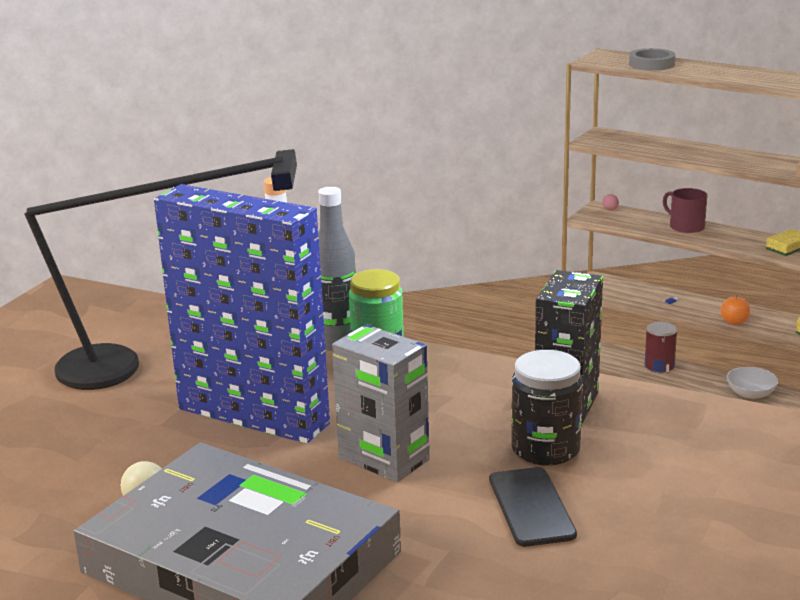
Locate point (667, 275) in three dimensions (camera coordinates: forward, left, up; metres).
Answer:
(4.220, -0.871, 0.080)

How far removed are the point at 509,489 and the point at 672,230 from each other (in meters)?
1.666

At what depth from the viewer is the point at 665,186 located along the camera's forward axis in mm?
4214

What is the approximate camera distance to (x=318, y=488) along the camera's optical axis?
1.422m

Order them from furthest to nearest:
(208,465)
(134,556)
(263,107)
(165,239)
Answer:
(263,107) > (165,239) > (208,465) > (134,556)

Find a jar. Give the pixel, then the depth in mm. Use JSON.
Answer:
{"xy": [546, 407], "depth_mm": 1510}

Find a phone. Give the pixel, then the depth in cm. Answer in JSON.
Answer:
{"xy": [532, 507], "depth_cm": 145.9}

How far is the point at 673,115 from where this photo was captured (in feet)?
13.499

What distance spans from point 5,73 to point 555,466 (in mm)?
2570

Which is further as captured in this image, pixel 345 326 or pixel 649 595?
pixel 345 326

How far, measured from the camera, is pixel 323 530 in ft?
4.430

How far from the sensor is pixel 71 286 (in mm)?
2068

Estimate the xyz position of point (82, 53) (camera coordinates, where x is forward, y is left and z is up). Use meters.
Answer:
(3.636, 0.891, 0.692)

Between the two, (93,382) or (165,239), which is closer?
(165,239)

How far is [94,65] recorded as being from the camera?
11.999ft

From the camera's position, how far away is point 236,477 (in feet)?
4.747

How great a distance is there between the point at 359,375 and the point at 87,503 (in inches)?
13.79

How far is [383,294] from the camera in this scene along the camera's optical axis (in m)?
1.724

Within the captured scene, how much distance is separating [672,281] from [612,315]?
328mm
